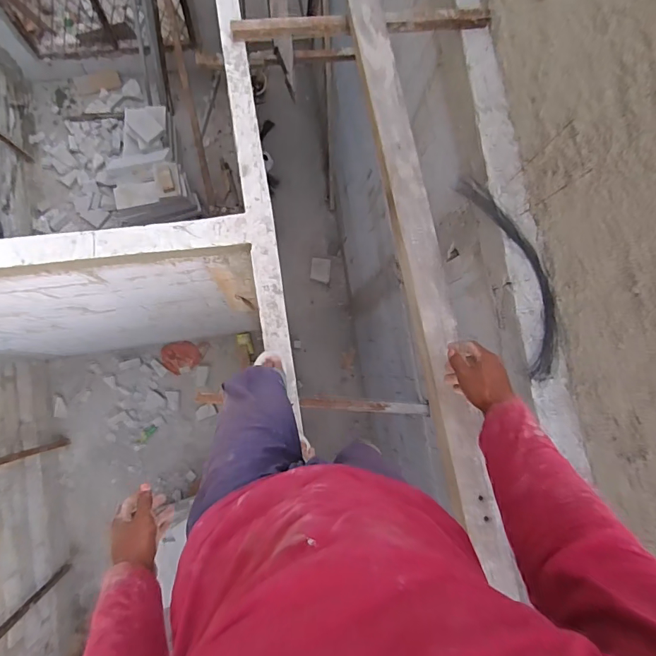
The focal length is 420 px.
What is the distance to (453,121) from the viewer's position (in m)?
1.781

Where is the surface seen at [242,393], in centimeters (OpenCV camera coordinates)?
(-15.6, 11.8, 76.5)

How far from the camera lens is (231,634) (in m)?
0.268

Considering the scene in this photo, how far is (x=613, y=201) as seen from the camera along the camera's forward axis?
122.0 centimetres

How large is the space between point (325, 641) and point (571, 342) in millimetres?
1479

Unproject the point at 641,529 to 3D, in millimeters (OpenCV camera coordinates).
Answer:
(901, 578, 1268)

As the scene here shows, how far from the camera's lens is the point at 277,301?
1.409m

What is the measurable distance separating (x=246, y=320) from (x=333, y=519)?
8.121 ft

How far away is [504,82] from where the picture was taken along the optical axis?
1.584m

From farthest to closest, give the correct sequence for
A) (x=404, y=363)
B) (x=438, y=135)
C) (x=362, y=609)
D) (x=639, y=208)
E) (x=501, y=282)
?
(x=404, y=363) → (x=438, y=135) → (x=501, y=282) → (x=639, y=208) → (x=362, y=609)

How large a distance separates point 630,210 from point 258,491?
1224mm

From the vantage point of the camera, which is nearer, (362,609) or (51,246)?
(362,609)

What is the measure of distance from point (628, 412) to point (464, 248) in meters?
0.835

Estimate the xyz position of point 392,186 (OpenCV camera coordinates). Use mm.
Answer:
(206, -458, 1365)

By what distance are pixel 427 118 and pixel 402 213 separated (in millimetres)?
912

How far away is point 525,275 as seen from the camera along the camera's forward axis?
4.936ft

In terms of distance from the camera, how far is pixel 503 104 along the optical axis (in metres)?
1.572

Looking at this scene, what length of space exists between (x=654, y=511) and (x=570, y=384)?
419 millimetres

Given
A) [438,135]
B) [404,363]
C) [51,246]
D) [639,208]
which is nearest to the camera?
[639,208]

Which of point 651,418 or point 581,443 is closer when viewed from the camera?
point 651,418

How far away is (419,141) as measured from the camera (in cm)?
207.5

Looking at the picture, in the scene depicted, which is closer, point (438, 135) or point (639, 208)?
point (639, 208)

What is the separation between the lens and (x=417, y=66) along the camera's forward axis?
1.977 m
